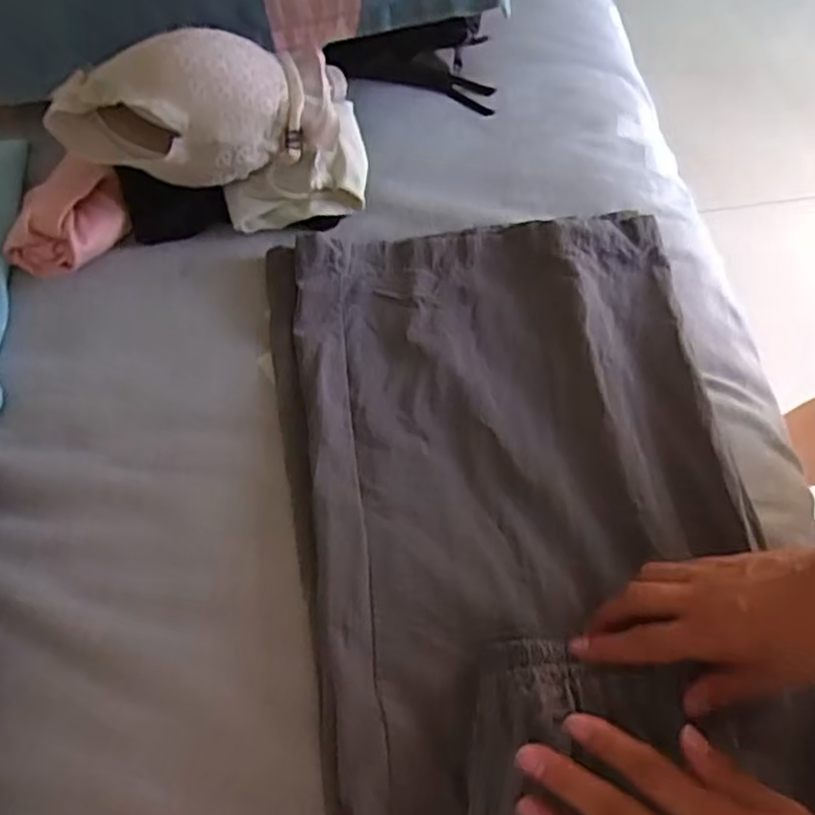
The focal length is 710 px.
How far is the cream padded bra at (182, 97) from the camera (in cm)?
45.9
